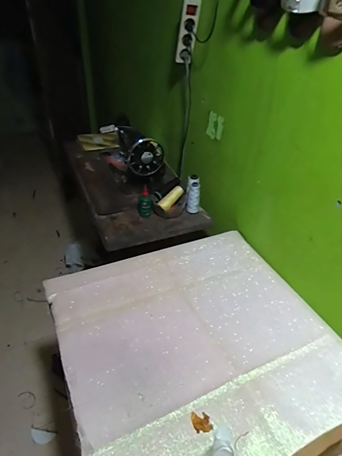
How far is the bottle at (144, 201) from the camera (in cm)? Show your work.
Endpoints: (144, 184), (145, 218)
Physical size ≈ 11.6 cm
Apparent size = √((145 - 144)² + (218 - 184)²) = 34 px
Focal length ≈ 310 px
Depth = focal length · physical size / apparent size = 310 · 11.6 / 34 = 105.8 cm
